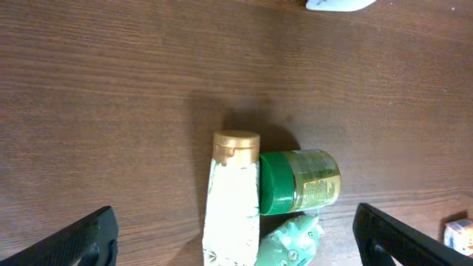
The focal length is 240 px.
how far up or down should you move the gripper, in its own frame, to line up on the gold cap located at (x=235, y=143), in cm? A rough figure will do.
It's 4cm down.
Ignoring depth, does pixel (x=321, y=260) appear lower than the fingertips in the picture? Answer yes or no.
Yes.
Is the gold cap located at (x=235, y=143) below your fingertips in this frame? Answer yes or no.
No.
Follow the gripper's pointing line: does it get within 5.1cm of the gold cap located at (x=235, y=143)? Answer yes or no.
Yes.
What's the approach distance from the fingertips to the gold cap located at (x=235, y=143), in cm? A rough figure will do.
13cm or so.
